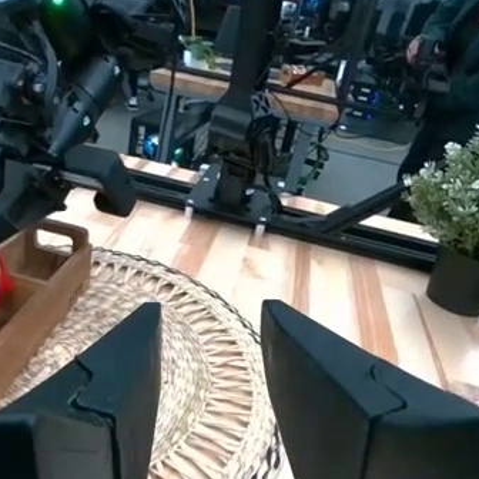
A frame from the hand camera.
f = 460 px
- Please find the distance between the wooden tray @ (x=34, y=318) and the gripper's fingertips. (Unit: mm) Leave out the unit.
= 293
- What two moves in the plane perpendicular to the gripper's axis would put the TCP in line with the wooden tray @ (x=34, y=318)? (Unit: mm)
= left by 122, then down by 129
